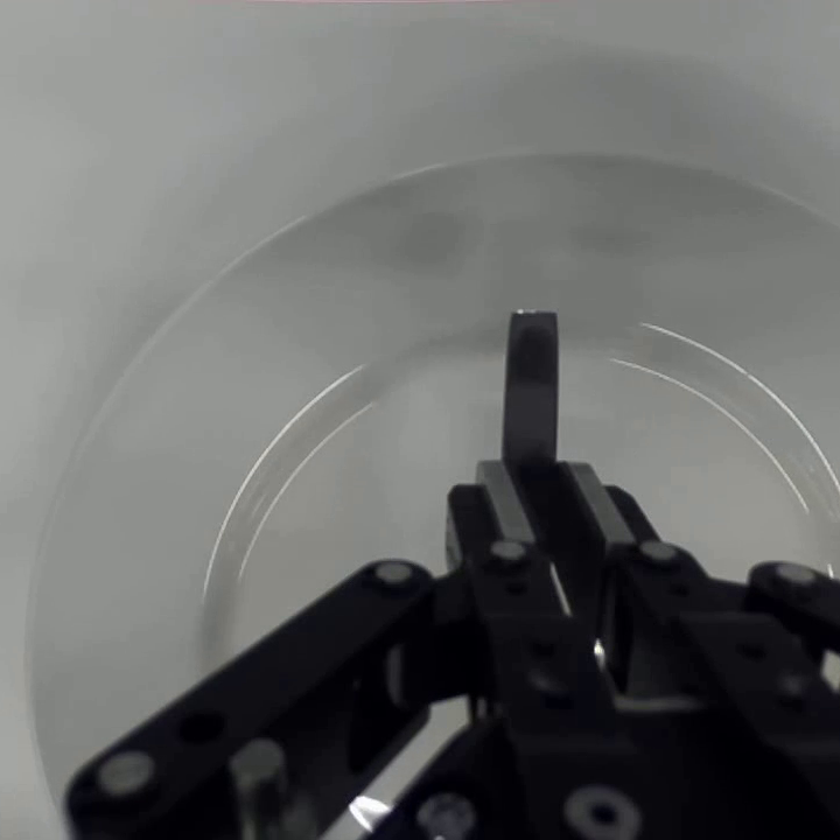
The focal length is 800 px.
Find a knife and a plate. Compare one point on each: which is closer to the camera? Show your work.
Knife: pixel (531, 391), depth: about 17.2 cm
Plate: pixel (134, 491), depth: about 19.4 cm
Compare the depths: 17.2 < 19.4
Closer to the camera: knife
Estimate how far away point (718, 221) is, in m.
0.19
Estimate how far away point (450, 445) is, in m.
0.21
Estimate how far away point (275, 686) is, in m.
0.10
